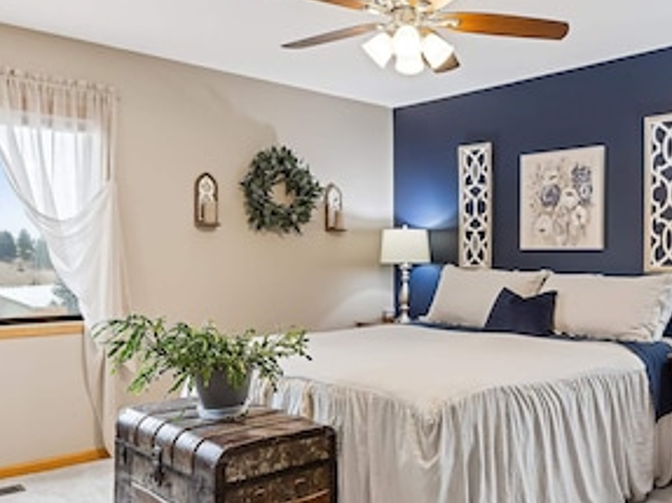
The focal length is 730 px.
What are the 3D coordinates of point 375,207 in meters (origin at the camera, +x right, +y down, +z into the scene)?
(0.36, -0.37, 6.09)

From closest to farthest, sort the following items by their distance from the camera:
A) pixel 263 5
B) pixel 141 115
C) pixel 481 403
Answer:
1. pixel 481 403
2. pixel 263 5
3. pixel 141 115

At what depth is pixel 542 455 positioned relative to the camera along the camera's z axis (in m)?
2.91

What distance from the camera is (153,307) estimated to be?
494cm

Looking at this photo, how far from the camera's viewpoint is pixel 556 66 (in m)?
4.69

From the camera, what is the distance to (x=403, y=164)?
240 inches

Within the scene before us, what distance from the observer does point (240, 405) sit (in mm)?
3101

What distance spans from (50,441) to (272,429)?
2173 millimetres

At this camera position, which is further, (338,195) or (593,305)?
(338,195)

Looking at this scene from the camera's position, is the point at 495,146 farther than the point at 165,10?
Yes

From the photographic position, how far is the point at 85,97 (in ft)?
15.2

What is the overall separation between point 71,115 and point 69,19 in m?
0.57

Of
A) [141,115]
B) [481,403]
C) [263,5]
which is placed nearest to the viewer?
[481,403]

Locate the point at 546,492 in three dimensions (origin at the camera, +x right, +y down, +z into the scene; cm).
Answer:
(87, 99, 291)

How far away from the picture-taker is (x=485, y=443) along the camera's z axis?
2700 millimetres

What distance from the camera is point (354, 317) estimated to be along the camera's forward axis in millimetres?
5916

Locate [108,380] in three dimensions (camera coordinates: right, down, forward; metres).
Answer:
(-1.29, 0.76, 4.70)

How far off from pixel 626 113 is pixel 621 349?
1651 mm

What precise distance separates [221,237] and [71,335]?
1.09 metres

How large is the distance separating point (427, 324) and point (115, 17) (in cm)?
261

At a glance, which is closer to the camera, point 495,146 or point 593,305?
point 593,305

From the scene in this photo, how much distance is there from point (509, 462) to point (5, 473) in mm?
2948

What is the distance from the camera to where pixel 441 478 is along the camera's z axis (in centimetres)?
260
